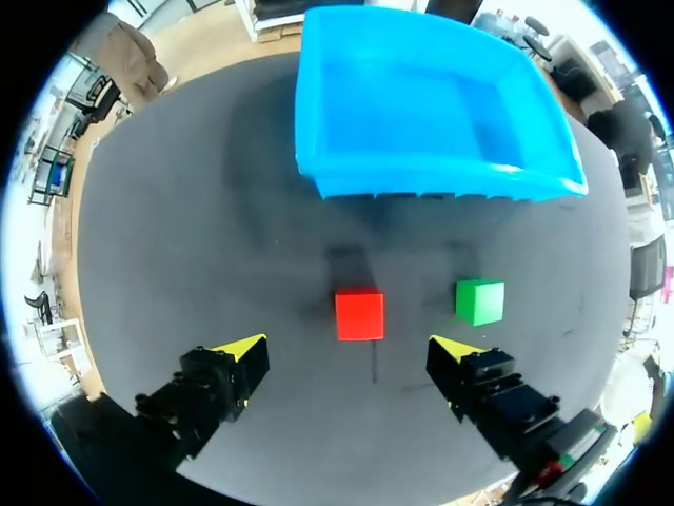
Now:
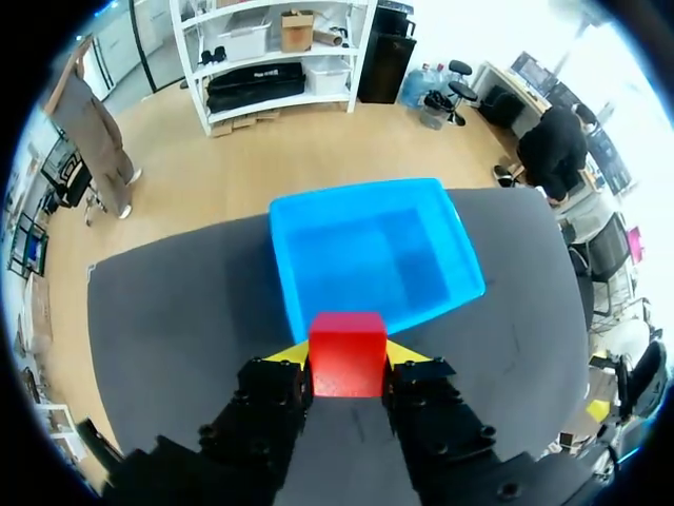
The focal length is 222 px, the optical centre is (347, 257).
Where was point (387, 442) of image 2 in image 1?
[406, 395]
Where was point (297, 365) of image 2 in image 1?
on the gripper
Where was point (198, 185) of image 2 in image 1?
hidden
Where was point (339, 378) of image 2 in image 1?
moved
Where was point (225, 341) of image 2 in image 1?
[207, 190]
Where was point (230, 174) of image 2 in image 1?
hidden
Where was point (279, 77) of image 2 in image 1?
out of view
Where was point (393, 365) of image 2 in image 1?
on the gripper
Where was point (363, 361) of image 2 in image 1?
moved
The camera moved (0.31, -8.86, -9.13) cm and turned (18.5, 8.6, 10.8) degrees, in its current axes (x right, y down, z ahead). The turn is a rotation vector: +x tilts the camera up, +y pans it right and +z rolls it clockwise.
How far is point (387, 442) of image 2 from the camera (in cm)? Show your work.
In image 1: (406, 395)
Lens distortion: too large to triangulate
Estimated depth: about 21.7 cm
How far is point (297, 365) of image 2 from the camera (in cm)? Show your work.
In image 1: it moves with the camera, so can't triangulate
Estimated depth: about 8.4 cm
